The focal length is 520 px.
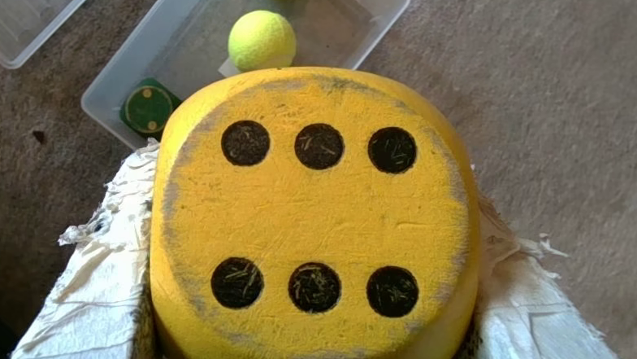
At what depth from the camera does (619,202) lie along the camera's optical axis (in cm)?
61.1

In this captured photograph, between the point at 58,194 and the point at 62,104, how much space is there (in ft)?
0.316

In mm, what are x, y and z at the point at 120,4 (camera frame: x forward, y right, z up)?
(531, -210, 184)

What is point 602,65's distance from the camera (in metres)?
0.600

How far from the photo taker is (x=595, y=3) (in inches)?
23.46

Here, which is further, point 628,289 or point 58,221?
point 628,289

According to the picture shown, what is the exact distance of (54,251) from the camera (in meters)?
0.527

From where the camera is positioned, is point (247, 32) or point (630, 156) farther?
point (630, 156)

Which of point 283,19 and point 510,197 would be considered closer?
point 283,19

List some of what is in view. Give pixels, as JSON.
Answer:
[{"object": "yellow die", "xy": [312, 228]}]

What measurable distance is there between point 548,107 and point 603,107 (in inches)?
2.34

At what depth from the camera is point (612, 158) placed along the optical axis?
1.990ft

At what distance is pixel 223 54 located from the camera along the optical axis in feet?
1.778

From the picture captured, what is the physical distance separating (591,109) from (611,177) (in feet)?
0.252

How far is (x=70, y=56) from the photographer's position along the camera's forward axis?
1.726 feet

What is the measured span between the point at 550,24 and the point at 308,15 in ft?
0.845

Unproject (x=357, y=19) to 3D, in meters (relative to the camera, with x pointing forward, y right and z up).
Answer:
(0.557, 0.037, 0.166)

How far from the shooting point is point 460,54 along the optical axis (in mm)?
579
